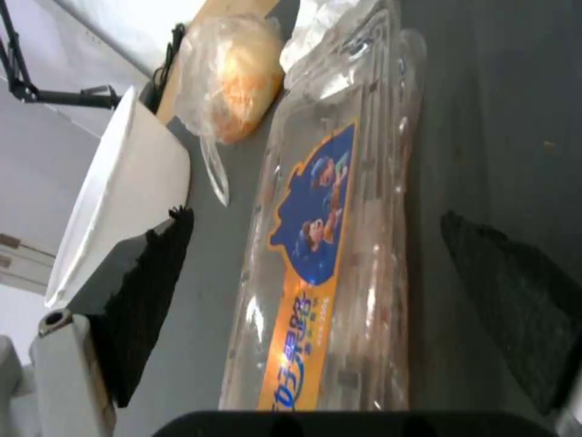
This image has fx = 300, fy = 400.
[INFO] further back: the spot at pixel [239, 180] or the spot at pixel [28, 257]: The spot at pixel [28, 257]
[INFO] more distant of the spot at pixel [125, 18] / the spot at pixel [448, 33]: The spot at pixel [125, 18]
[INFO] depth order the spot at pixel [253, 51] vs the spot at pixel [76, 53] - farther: The spot at pixel [76, 53]
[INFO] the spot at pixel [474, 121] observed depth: 14.4 cm
